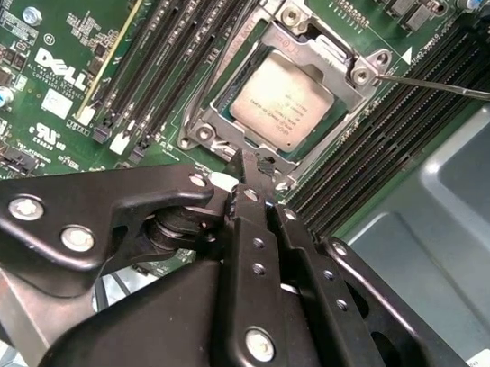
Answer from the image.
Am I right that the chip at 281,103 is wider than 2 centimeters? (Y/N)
Y
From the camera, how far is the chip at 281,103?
7.1 inches
